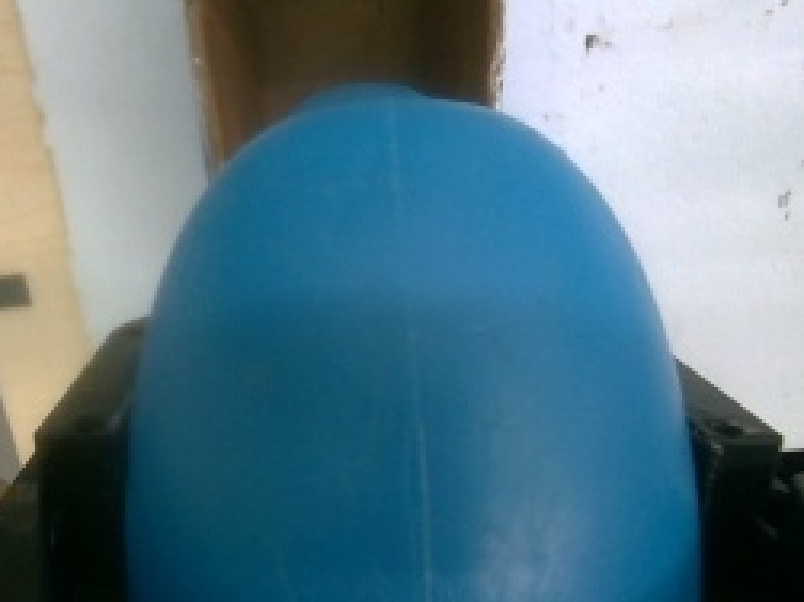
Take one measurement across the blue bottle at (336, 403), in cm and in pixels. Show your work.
Real size ≈ 6.1 cm
Edges: (136, 403), (683, 403)
Size in the image = 683 - 136 = 547 px
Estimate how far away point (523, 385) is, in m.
0.07
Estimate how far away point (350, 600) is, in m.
0.06
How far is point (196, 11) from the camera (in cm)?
22.2
